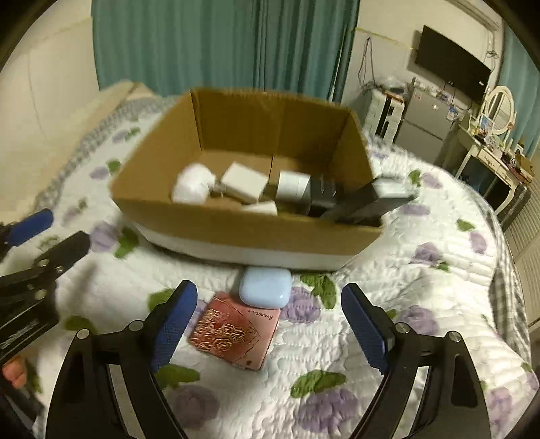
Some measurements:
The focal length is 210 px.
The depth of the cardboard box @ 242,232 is 5.9 in.
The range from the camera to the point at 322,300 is 7.9 in.
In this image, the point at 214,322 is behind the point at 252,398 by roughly 2.0 in.
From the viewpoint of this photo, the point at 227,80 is 57.5 in away.
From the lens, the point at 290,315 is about 7.7 in away.
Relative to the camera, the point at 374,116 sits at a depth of 49.3 in.
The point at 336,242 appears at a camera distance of 6.0 in.
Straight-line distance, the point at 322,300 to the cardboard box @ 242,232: 4.5 in.
